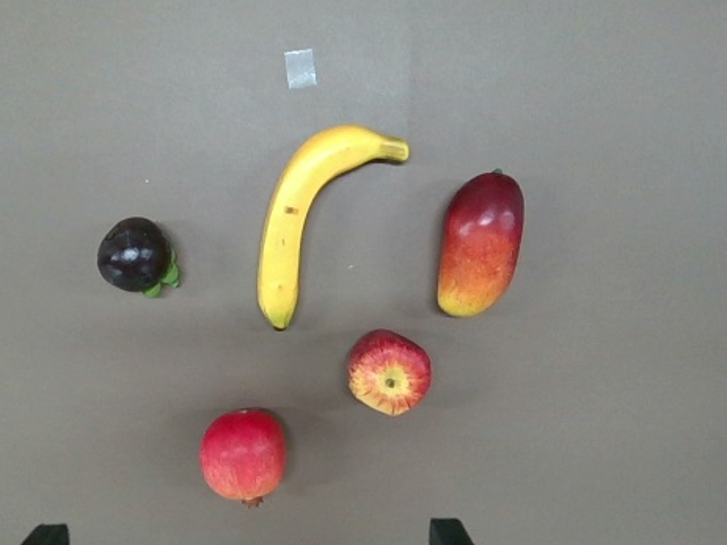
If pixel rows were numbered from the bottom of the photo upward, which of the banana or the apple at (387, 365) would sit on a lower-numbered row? the apple
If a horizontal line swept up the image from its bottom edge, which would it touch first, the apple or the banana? the apple
